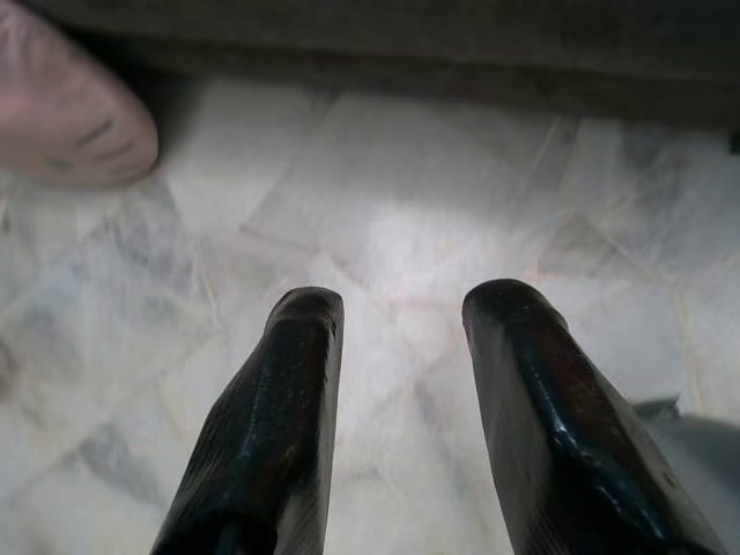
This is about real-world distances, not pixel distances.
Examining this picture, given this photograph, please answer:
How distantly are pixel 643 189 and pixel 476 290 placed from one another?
0.656 m

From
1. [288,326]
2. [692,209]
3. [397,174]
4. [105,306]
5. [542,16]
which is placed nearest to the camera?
[288,326]

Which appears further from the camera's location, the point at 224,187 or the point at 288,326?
the point at 224,187

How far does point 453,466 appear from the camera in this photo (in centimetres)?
65.1

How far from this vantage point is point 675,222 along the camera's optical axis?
2.045 feet

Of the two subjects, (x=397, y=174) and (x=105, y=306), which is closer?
(x=397, y=174)

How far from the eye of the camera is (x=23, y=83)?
0.614 metres

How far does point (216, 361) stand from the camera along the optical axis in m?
0.776

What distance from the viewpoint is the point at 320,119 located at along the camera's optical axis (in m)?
0.803

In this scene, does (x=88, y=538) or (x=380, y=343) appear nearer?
(x=380, y=343)

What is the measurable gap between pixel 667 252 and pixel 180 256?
2.464 ft

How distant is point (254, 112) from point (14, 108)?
0.345m

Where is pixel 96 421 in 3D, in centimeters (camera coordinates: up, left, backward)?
(-25.2, 48.9, -82.7)

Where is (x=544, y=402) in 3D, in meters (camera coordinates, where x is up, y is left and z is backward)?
(-0.016, -0.022, -0.062)

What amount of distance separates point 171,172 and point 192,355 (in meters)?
0.331

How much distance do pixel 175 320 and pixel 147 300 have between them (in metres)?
0.069

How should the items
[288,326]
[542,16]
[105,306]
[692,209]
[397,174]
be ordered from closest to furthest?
[288,326] < [542,16] < [692,209] < [397,174] < [105,306]

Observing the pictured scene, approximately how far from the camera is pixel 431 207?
0.713 metres

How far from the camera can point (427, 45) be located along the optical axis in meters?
0.446

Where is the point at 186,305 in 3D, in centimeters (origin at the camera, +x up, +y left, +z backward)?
(-4.7, 31.9, -80.3)

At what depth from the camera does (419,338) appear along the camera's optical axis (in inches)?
27.01

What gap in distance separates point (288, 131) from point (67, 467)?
712 millimetres

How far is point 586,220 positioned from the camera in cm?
65.1
